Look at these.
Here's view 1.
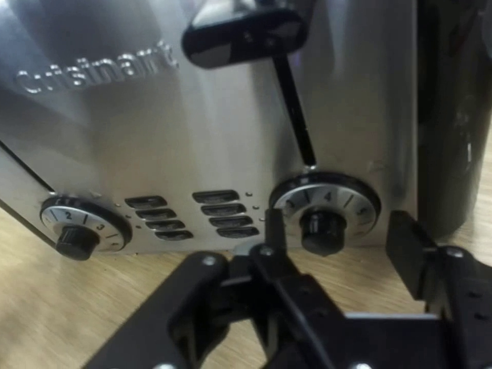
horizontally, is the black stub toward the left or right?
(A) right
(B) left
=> (A) right
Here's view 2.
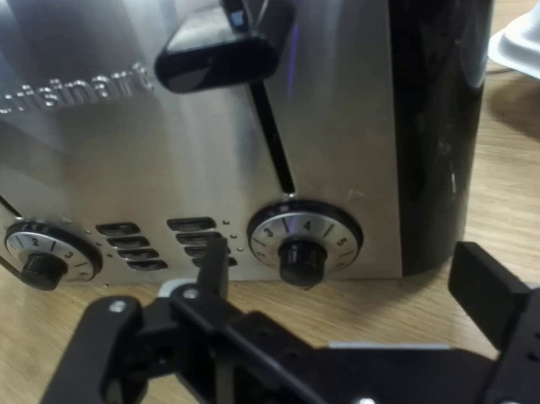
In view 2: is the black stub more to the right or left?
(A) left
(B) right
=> (A) left
